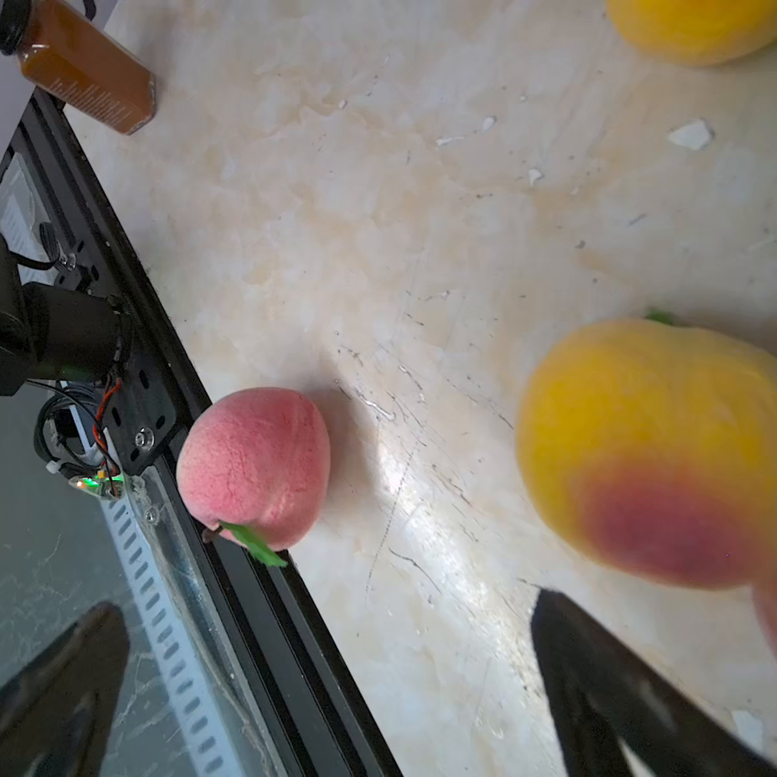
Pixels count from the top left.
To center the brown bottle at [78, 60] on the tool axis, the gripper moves 18.1 centimeters to the left and 13.7 centimeters up.
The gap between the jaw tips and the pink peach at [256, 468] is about 10.1 centimeters.
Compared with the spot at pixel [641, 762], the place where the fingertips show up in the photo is higher.
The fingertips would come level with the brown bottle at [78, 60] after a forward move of 30.5 centimeters.
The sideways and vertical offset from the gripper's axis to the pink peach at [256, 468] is 3.3 centimeters to the left and 3.0 centimeters down.
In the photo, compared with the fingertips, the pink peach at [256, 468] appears higher.
